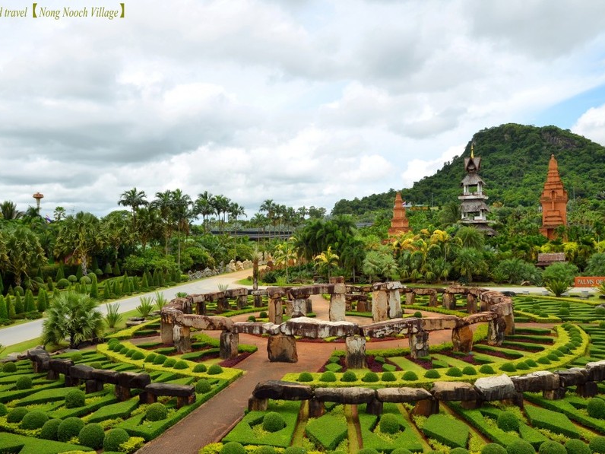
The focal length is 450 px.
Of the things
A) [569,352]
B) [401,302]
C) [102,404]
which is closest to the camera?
[102,404]

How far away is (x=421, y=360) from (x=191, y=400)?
42.0 ft

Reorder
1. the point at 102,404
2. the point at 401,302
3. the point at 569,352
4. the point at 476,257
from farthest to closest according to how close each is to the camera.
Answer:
the point at 476,257, the point at 401,302, the point at 569,352, the point at 102,404

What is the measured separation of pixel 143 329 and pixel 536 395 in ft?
88.7

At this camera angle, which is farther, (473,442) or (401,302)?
(401,302)

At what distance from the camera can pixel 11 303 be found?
4099 cm

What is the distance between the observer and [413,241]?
61920 millimetres

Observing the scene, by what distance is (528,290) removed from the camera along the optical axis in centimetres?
5413

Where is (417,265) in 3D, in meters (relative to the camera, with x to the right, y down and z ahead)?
(15.82, 5.24, 62.11)

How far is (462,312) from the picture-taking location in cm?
4004

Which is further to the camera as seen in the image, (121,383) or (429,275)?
(429,275)

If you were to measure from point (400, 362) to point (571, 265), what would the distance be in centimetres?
4401

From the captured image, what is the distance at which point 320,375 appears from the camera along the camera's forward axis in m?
21.1

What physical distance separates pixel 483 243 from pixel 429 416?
5624cm

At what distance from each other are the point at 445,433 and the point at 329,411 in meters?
4.55

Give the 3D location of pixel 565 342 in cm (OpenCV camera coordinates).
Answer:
(1577, 693, 2712)

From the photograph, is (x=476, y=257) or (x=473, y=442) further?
(x=476, y=257)

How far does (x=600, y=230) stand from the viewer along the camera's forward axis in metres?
75.2

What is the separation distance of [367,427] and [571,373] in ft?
30.4

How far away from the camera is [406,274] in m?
63.1

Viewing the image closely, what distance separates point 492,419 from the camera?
1727 cm

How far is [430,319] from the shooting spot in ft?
83.4

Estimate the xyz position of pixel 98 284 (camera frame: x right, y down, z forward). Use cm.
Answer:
(-2694, 764, 5949)
